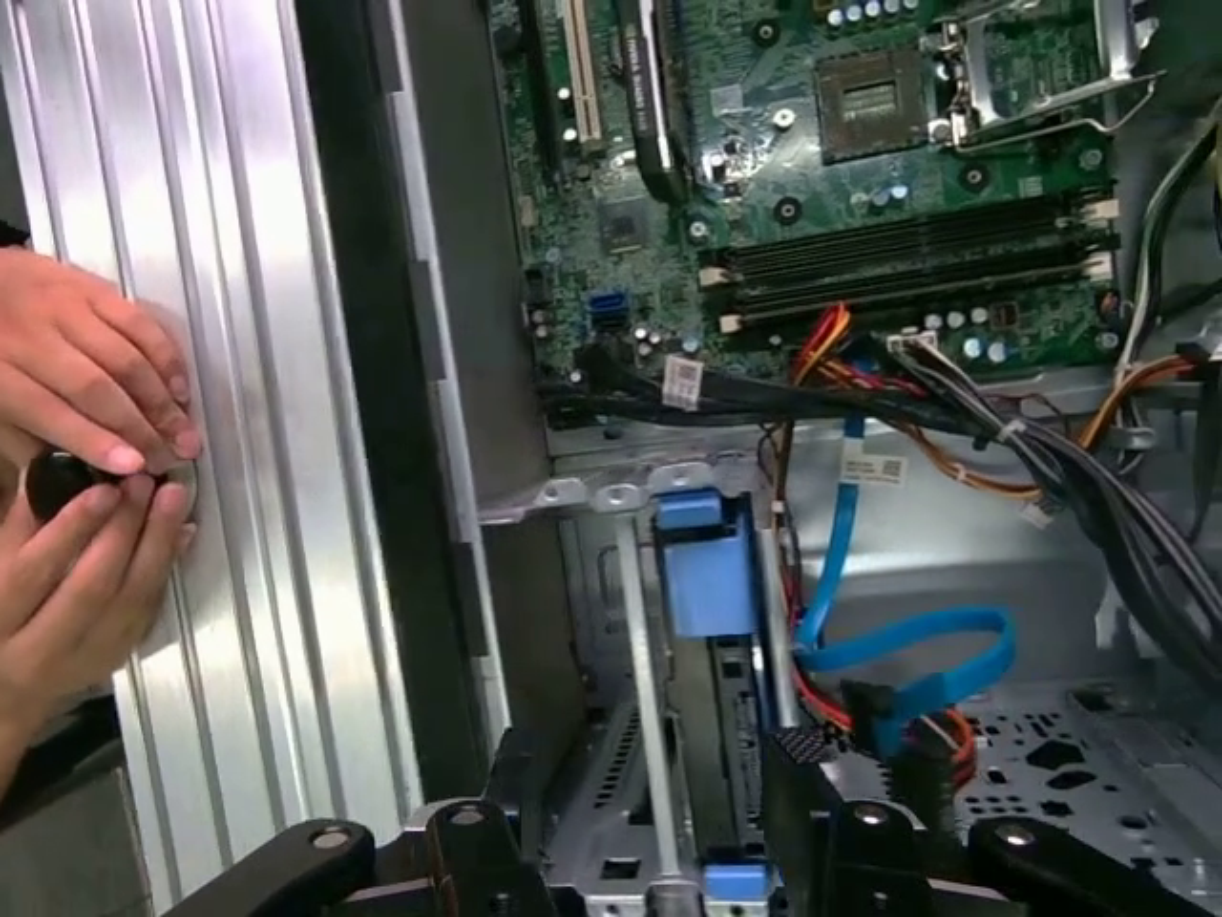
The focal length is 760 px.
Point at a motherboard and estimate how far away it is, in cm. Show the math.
Location: (736, 167)
Opposite edges: (515, 192), (1112, 182)
Apparent span = √((1112 − 515)² + (192 − 182)²) = 597 px
Real span ≈ 24.8 cm
Depth = focal length × real span / apparent span = 760 × 24.8 / 597 = 31.6 cm
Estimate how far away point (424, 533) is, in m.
0.203
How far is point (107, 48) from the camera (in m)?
0.403
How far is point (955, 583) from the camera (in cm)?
34.2
